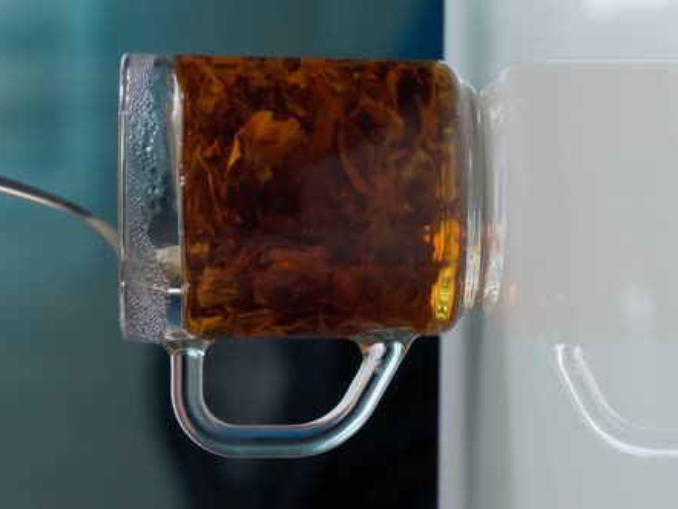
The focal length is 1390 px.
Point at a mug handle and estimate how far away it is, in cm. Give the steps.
Location: (279, 436)
Edges: (178, 417), (381, 396)
Size in the image = sqrt((381 - 178)^2 + (417 - 396)^2) = 204 px
Real size: about 5.5 cm
Depth = focal length * real size / size in the image = 1390 * 5.5 / 204 = 37.5 cm
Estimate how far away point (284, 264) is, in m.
0.34
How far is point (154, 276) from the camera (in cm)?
35.0
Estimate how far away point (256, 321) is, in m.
0.35
